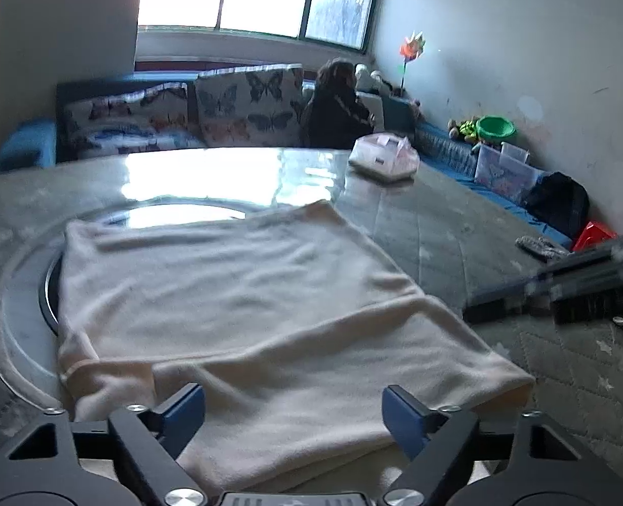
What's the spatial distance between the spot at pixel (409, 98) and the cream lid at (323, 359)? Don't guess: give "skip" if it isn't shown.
skip
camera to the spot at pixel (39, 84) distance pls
1.36m
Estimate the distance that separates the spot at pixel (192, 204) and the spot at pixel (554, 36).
2.48m
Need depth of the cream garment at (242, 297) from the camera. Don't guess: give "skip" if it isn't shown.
0.27m
